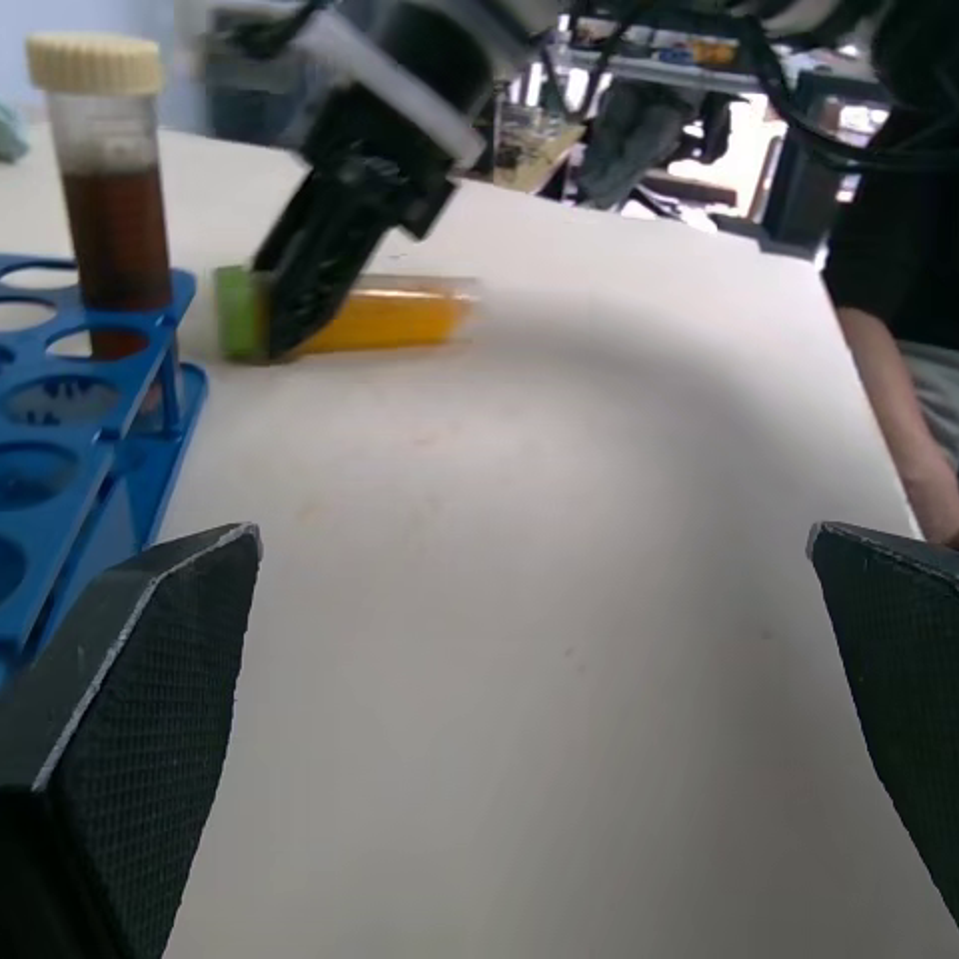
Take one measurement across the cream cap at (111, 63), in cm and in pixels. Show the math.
True size ≈ 3.4 cm
Edges: (28, 63), (160, 63)
Size in pixels = 160 − 28 = 132 px
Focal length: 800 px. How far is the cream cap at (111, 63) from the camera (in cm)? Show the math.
Depth = focal length × true size ÷ size in pixels = 800 × 3.4 ÷ 132 = 20.6 cm
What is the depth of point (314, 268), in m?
0.29
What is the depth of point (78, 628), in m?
0.07
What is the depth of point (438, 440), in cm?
29.0
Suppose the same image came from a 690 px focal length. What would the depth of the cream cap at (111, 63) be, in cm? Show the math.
Depth = focal length × true size ÷ size in pixels = 690 × 3.4 ÷ 132 = 17.8 cm
